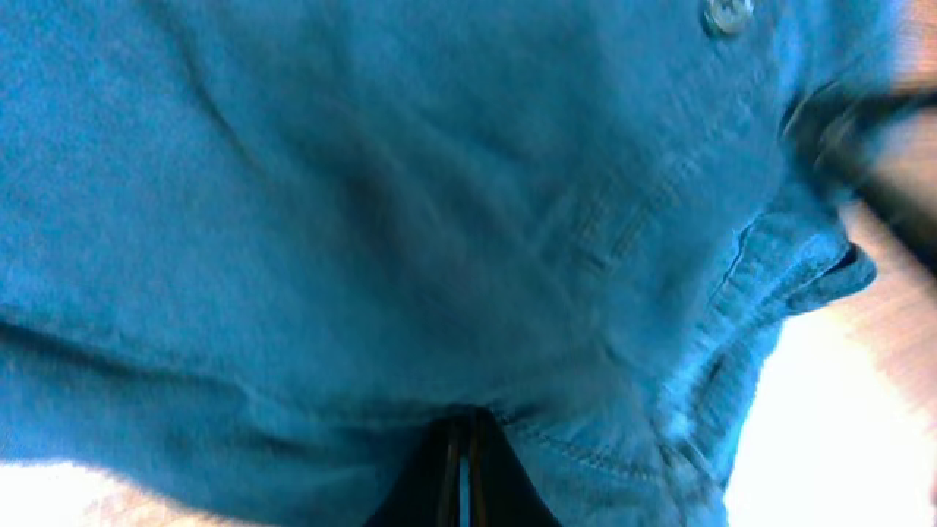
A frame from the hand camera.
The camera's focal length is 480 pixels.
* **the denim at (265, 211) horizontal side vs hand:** Left.
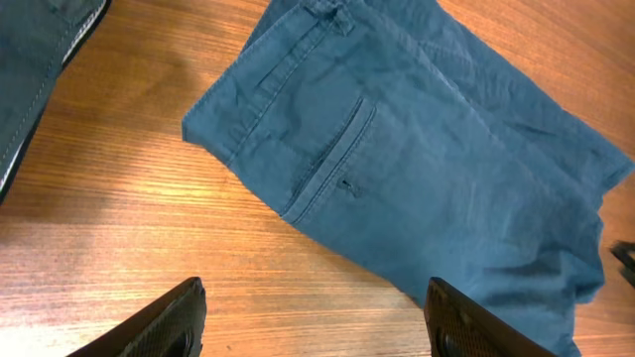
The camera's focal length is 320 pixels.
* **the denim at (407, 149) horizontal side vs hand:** Right.
